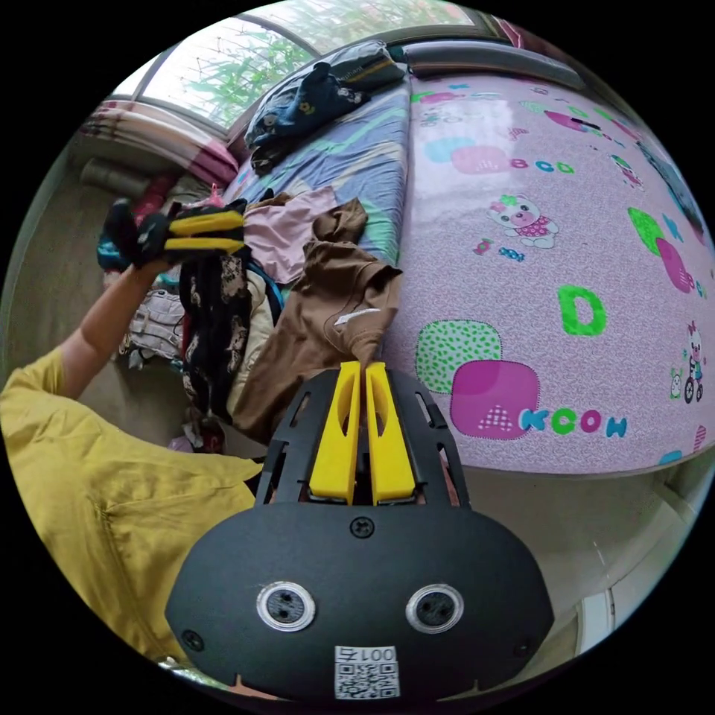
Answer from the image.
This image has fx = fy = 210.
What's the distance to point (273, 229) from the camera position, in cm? About 53 cm.
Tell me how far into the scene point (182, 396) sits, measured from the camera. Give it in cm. About 206 cm.
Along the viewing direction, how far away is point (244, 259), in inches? About 21 in.
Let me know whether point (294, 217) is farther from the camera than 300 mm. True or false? True.
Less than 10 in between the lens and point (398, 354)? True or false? False.
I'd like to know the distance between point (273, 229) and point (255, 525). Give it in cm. About 71 cm.
